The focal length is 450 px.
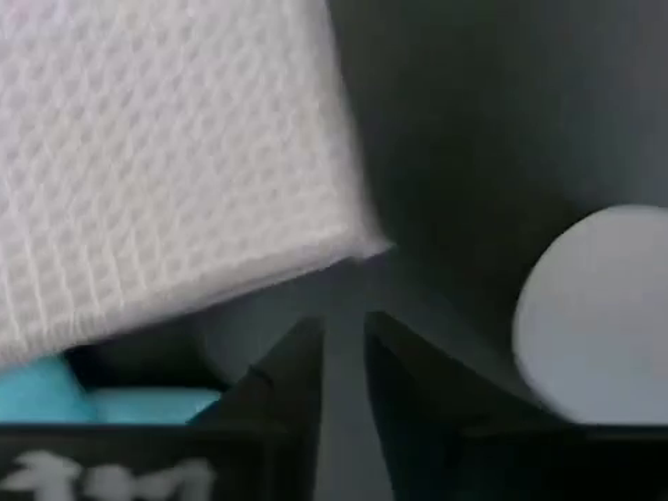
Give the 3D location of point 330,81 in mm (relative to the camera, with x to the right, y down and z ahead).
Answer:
(-2, -59, 158)

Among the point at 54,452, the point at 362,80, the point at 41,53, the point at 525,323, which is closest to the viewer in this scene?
the point at 54,452

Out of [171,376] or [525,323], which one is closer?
[171,376]

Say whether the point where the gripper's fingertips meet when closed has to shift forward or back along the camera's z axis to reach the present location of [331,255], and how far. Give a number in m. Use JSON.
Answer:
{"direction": "forward", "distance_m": 0.062}

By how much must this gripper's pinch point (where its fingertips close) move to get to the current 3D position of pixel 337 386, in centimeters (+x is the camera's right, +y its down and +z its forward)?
(0.0, 3.8, 7.9)

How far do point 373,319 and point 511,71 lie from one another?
5.23 inches

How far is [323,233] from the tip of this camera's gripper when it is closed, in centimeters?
6.4

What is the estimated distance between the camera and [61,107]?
131 mm

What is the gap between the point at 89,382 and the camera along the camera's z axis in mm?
155

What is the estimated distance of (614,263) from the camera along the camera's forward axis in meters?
0.18

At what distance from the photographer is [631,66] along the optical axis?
0.20m

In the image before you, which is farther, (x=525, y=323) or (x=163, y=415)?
(x=525, y=323)

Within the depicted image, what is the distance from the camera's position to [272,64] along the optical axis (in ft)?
0.49

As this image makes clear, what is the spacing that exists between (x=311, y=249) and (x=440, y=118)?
0.07 meters

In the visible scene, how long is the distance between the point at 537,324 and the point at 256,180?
13.0 centimetres

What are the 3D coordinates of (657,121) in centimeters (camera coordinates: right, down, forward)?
(14.3, -5.7, 21.1)

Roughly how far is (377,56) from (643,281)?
123 millimetres

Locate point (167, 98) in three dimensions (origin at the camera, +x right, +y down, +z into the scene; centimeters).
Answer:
(-5.4, -4.9, 14.1)

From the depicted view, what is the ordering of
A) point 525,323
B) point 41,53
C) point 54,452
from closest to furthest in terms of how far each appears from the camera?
point 54,452
point 41,53
point 525,323

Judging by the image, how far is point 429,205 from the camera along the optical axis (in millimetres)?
182

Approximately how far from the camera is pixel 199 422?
2.20 inches

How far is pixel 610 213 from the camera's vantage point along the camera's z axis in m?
0.21

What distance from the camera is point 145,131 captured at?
141 mm

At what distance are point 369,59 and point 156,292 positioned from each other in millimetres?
112

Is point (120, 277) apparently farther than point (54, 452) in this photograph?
Yes

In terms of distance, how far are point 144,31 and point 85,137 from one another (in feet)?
0.12

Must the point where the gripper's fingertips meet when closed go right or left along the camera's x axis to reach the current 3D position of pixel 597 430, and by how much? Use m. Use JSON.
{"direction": "right", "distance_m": 0.019}
